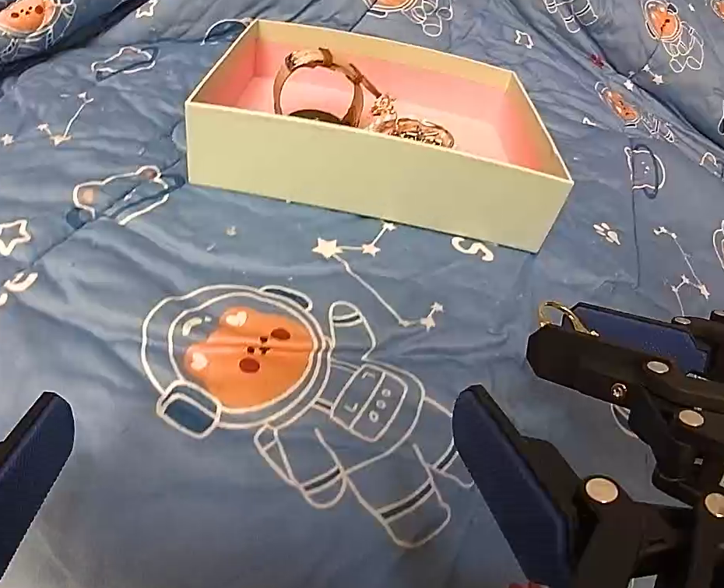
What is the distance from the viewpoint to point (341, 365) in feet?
0.586

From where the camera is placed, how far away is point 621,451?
18.5cm

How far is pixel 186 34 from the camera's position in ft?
1.154

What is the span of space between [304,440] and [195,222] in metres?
0.118

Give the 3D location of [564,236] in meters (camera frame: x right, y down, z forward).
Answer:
(0.127, -0.033, 0.277)

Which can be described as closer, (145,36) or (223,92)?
(223,92)

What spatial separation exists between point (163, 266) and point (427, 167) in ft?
0.426

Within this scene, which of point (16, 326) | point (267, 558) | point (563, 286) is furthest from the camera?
point (563, 286)

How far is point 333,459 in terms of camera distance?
0.500 feet

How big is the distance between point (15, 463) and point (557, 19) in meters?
0.592

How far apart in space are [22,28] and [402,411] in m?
0.364

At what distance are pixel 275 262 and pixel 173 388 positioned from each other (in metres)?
0.077

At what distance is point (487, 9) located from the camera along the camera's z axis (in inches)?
17.14

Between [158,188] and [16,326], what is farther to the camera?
[158,188]

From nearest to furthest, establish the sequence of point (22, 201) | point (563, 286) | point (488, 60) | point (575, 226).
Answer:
1. point (22, 201)
2. point (563, 286)
3. point (575, 226)
4. point (488, 60)

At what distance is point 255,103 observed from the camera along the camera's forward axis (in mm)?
305

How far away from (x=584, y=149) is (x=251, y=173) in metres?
0.287

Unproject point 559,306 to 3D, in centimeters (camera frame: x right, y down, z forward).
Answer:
(7.6, 0.6, 17.2)

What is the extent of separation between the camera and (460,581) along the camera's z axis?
132 millimetres

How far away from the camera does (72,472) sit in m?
0.121

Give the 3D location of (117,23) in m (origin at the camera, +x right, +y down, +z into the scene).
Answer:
(-0.202, -0.234, 0.323)

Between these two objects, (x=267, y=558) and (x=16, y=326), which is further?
(x=16, y=326)

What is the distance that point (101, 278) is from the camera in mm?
175
